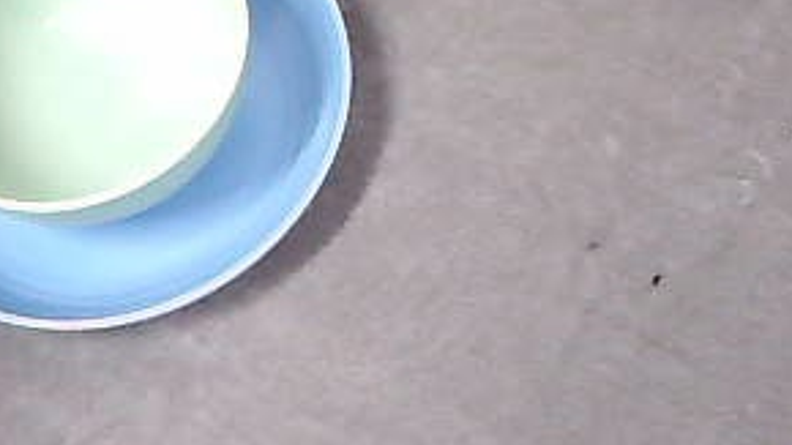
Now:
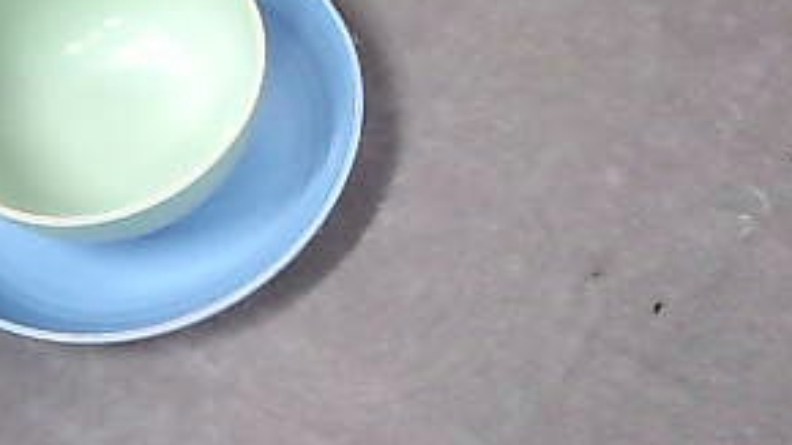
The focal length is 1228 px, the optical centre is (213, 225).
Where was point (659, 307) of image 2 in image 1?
[658, 279]
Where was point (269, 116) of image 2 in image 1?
[254, 88]
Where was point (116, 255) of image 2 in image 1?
[100, 237]
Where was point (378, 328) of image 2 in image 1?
[370, 307]
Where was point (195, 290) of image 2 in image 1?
[182, 271]
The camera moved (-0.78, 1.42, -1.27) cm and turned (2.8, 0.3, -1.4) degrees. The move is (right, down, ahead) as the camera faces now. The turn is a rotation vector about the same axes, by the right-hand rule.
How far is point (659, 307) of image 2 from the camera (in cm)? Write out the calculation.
Match in image 1: (658, 279)
Lens distortion: small
With the camera's turn undone = (658, 279) rotated by (-2.8, -0.3, 1.4) degrees = (650, 350)
Shift in y = 350 − 307 = 43 px
Pixels from centre = 350 − 225 = 125 px
Depth = (focal length × move down − pixels from centre × move ahead) ÷ shift = (1228 × 1.42 − 125 × (-1.27)) ÷ 43 = (1743.76 − (-158.75)) ÷ 43 = 1902.51 ÷ 43 = 44.2 cm
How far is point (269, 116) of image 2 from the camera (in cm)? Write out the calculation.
Match in image 1: (254, 88)
Lens distortion: small
With the camera's turn undone = (254, 88) rotated by (-2.8, -0.3, 1.4) degrees = (250, 149)
Shift in y = 149 − 116 = 33 px
Pixels from centre = 149 − 225 = -76 px
Depth = (focal length × move down − pixels from centre × move ahead) ÷ shift = (1228 × 1.42 − (-76) × (-1.27)) ÷ 33 = (1743.76 − 96.52) ÷ 33 = 1647.24 ÷ 33 = 49.9 cm
